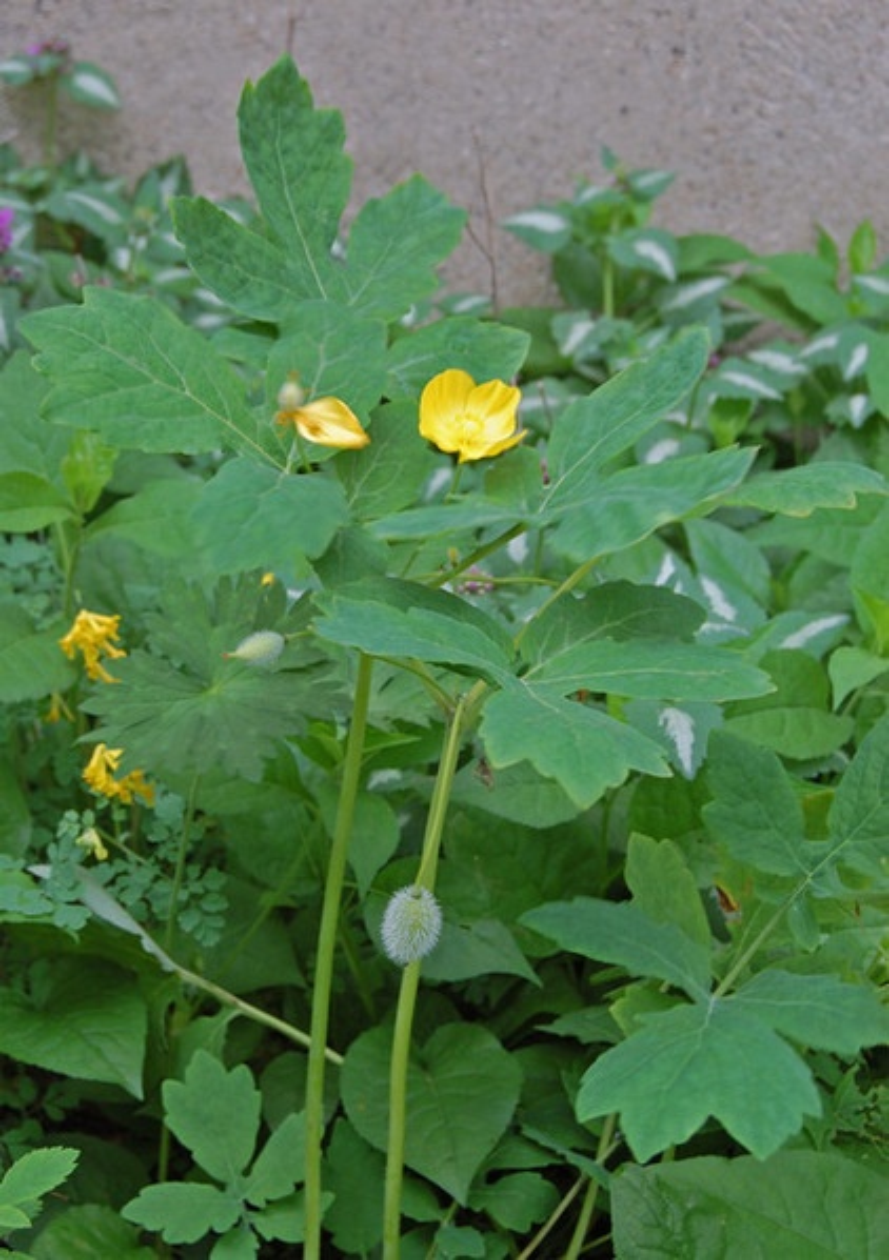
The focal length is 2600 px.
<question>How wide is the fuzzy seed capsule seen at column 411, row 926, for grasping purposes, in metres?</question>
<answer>0.015</answer>
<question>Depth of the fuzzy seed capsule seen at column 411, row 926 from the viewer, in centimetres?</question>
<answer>67.9</answer>
